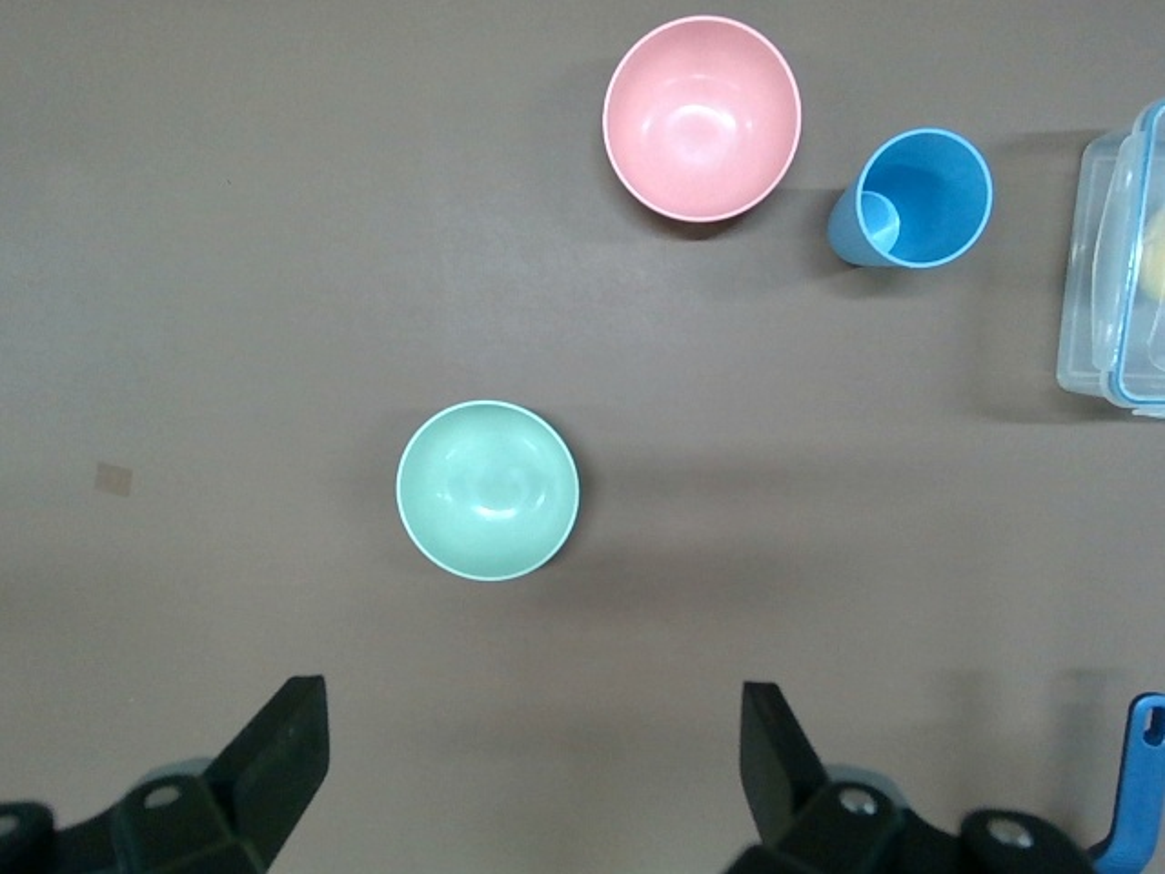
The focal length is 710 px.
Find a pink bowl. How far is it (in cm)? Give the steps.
Location: (703, 119)
Opposite edges: (601, 120), (801, 120)
Size in the image = 801 - 601 = 200 px
Real size ~ 13.7 cm
Depth = focal length * real size / size in the image = 710 * 13.7 / 200 = 48.6 cm
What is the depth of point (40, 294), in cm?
56.1
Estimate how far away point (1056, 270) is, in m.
0.532
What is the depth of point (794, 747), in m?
0.120
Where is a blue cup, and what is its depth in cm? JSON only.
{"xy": [921, 197], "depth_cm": 49.1}
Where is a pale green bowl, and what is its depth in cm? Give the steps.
Location: (488, 492)
Opposite edges: (395, 491), (579, 491)
Size in the image = 579 - 395 = 184 px
Real size ~ 13.7 cm
Depth = focal length * real size / size in the image = 710 * 13.7 / 184 = 52.9 cm
